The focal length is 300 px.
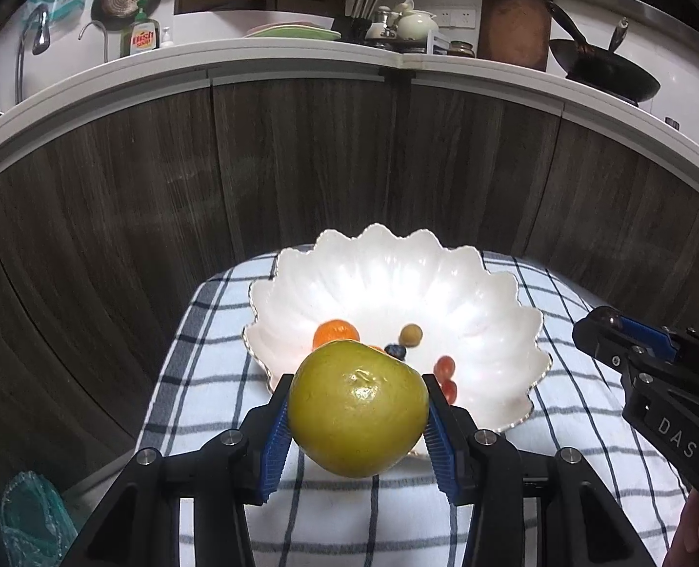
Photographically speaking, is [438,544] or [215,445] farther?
[438,544]

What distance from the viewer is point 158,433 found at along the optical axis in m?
0.203

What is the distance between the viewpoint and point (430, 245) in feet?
1.190

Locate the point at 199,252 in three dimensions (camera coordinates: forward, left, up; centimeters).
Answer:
(47.0, 25.9, 5.8)

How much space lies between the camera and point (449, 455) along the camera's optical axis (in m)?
0.065

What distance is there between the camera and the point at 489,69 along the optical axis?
0.414m

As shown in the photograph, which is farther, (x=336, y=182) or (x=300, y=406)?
(x=336, y=182)

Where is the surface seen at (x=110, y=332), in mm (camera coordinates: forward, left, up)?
(387, 410, -75)

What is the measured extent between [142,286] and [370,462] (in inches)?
19.17

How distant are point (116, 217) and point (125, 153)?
96 millimetres

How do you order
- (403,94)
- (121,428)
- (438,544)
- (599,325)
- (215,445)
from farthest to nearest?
(403,94) > (121,428) > (438,544) > (599,325) > (215,445)

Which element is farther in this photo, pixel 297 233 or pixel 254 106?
pixel 297 233

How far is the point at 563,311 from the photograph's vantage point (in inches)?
13.73

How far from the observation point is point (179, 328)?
303 millimetres

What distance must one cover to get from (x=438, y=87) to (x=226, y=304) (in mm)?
597

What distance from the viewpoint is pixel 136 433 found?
486 millimetres

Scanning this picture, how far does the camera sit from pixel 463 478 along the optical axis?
0.058m

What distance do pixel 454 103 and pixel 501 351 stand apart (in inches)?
20.60

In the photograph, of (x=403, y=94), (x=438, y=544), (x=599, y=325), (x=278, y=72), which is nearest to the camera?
(x=599, y=325)

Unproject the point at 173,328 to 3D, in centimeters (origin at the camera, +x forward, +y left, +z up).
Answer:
(49.0, 33.2, -7.8)

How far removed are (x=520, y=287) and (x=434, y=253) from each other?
156mm

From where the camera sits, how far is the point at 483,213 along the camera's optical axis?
59.7cm

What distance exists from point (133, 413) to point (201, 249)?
1.277 feet
